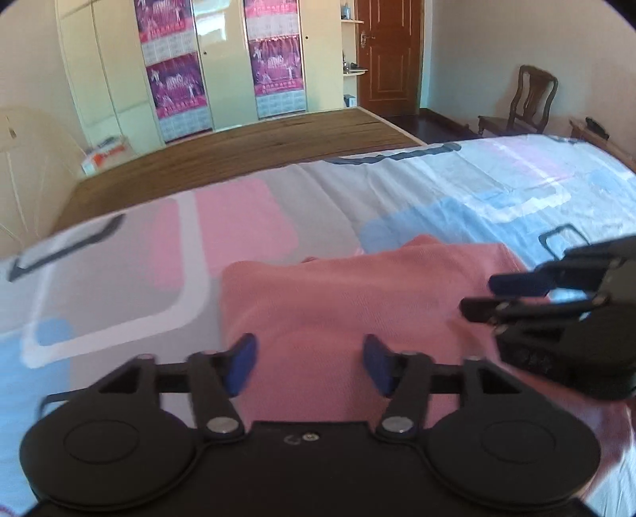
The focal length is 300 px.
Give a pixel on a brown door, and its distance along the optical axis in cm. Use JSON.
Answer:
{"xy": [387, 51], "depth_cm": 238.9}

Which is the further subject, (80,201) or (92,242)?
(80,201)

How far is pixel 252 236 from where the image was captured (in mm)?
299

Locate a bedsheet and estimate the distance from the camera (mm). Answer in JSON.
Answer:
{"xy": [119, 278], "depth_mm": 267}

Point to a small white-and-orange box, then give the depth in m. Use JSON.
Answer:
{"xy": [105, 153], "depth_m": 1.566}

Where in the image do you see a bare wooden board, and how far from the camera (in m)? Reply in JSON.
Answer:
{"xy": [246, 147], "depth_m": 1.409}

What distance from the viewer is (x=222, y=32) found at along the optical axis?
1.518m

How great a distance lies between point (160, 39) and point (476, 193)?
2227 mm

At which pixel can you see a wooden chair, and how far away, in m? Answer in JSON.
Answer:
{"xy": [524, 103], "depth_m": 1.678}

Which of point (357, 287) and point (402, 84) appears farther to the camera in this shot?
point (402, 84)

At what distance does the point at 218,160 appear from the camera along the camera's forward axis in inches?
52.17

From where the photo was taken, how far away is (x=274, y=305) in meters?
0.180

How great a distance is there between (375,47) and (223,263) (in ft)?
10.224

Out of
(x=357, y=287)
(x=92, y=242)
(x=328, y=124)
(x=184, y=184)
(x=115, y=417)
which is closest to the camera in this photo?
(x=115, y=417)

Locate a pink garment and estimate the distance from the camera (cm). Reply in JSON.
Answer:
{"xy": [357, 302], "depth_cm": 18.3}

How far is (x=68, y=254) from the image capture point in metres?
0.302

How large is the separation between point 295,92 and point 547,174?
2147 millimetres

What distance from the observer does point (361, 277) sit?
0.666 ft

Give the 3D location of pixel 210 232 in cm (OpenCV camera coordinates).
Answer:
(-11.3, -4.2, 30.8)

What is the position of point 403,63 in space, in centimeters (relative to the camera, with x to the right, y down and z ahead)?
(96.7, -223.7, 252.7)

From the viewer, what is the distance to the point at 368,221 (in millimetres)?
306

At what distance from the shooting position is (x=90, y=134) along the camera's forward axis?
5.184ft

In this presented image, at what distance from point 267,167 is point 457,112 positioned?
2475 millimetres
